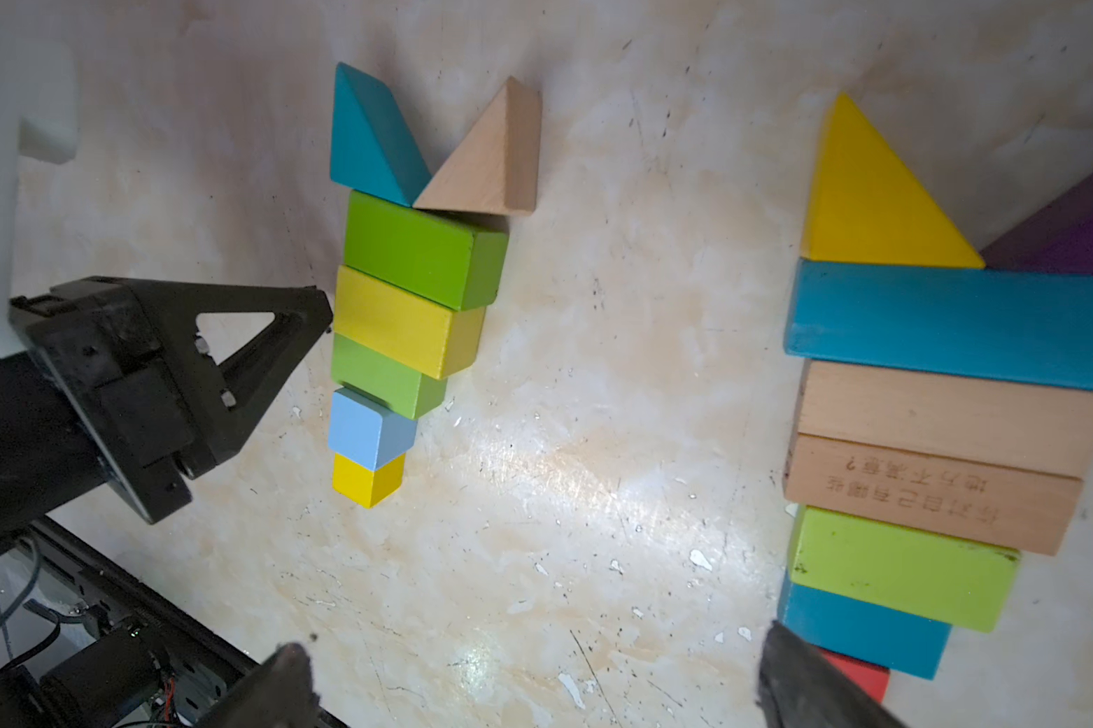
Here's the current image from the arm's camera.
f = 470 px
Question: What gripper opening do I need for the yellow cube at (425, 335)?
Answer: ~2.8 centimeters

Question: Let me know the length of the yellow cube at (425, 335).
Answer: ~6.5 centimeters

